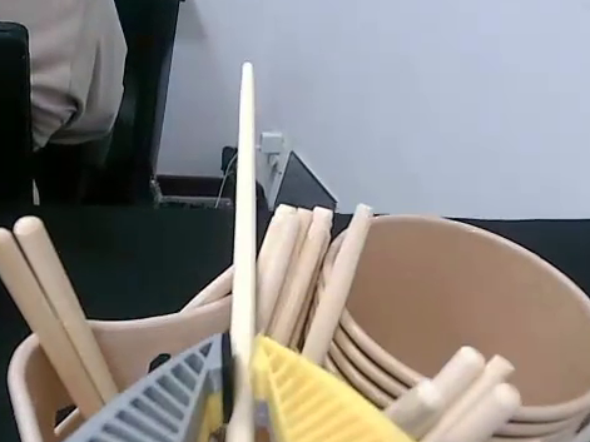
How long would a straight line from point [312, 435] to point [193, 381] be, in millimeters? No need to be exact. approx. 28 mm
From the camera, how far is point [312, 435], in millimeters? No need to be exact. approx. 101 mm
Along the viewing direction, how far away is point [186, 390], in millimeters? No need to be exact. approx. 110 mm
